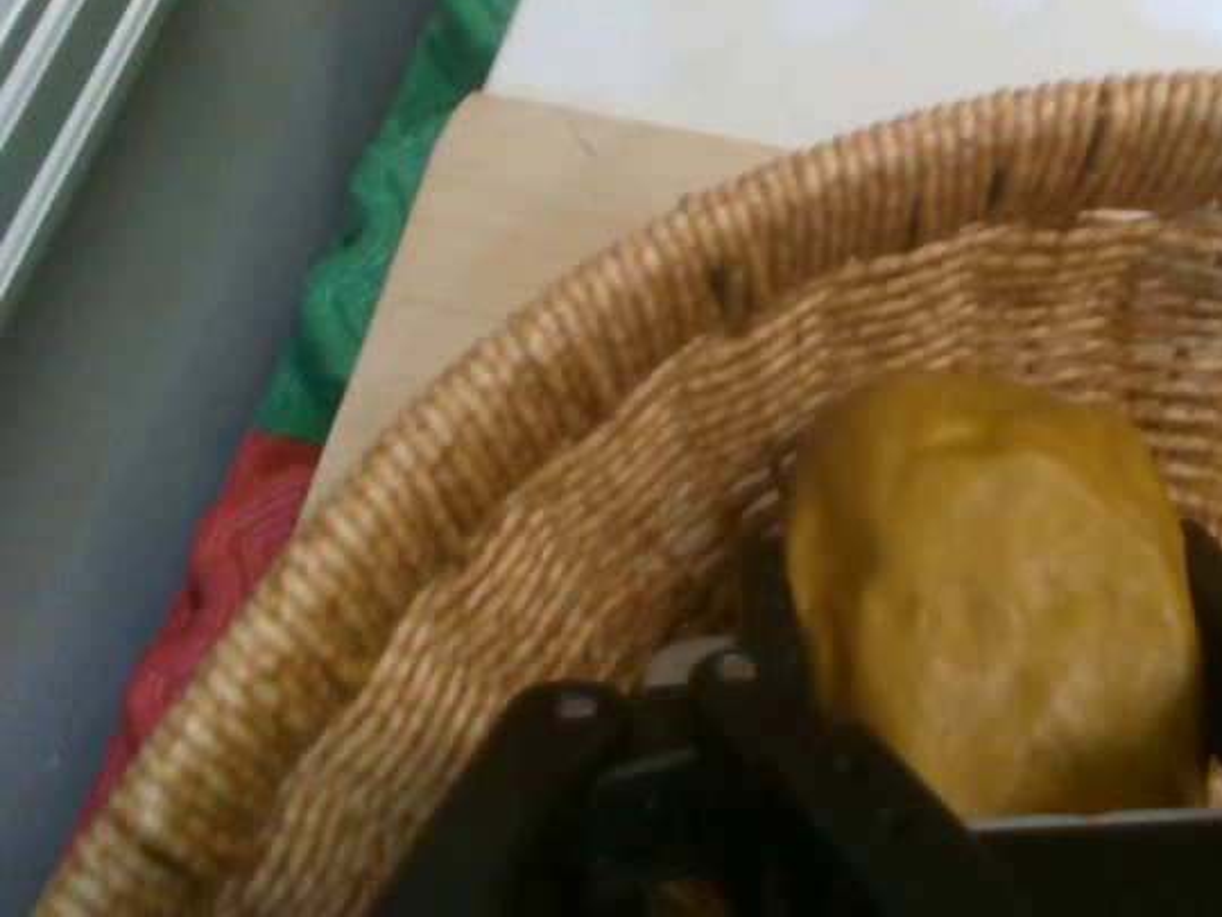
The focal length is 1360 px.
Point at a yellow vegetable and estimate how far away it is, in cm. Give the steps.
Position in the image: (994, 601)
Opposite edges: (795, 606), (1186, 580)
Span in pixels = √((1186 - 795)² + (606 - 580)²) = 392 px
Physical span ≈ 4.7 cm
Depth = focal length · physical span / span in pixels = 1360 · 4.7 / 392 = 16.3 cm
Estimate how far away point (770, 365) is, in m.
0.202
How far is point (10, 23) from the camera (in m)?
0.401
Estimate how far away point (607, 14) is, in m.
0.301
